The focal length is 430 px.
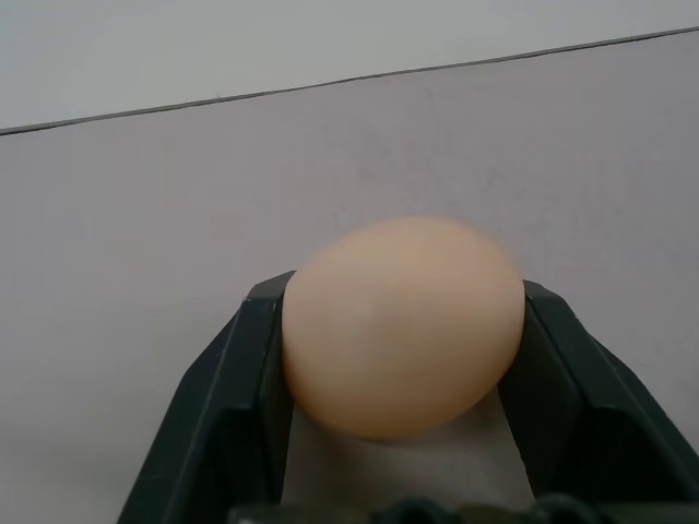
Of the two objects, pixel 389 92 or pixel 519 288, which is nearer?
pixel 519 288

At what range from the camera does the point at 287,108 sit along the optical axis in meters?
0.14

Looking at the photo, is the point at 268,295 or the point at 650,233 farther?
the point at 650,233

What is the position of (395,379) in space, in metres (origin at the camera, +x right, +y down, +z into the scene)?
(0.007, 0.017, 0.065)

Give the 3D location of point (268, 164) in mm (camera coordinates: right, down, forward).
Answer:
(-24, -29, 125)

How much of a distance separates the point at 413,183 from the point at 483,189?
0.02 m

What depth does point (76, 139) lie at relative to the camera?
130mm

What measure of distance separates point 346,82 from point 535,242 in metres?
0.08

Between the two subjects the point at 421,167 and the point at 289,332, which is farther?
the point at 421,167

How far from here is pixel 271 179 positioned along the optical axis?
0.12 metres

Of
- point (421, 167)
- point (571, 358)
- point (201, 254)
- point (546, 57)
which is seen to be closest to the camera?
point (571, 358)

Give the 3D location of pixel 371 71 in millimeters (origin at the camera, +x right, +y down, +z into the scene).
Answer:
(8, -68, 151)

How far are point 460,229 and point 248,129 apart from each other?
0.08 m

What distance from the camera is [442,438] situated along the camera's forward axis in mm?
81

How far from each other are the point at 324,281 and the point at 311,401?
0.78 inches

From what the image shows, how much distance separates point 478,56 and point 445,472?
142mm

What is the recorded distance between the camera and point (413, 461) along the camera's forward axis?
7.9cm

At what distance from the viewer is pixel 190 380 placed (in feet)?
0.21

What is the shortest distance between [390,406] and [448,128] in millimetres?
98

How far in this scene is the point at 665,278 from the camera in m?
0.10

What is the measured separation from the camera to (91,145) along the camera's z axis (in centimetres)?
12.9

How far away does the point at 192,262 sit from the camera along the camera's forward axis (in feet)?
0.34

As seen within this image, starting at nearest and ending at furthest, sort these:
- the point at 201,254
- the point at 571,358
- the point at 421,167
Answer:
1. the point at 571,358
2. the point at 201,254
3. the point at 421,167
